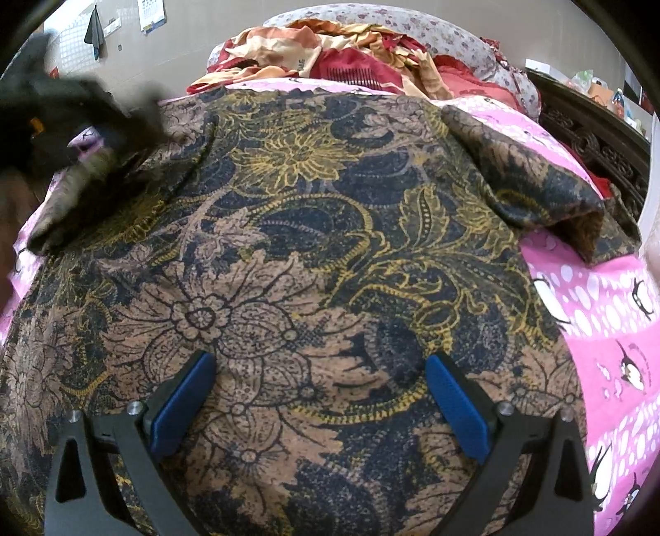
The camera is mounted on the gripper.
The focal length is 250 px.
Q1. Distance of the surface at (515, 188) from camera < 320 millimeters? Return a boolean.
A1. true

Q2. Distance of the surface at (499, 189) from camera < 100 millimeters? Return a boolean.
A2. false

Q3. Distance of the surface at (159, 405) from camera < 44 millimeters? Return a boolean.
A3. false

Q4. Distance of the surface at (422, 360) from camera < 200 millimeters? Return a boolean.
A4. true

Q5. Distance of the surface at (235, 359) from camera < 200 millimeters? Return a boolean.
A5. true

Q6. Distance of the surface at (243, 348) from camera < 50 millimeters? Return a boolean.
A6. false

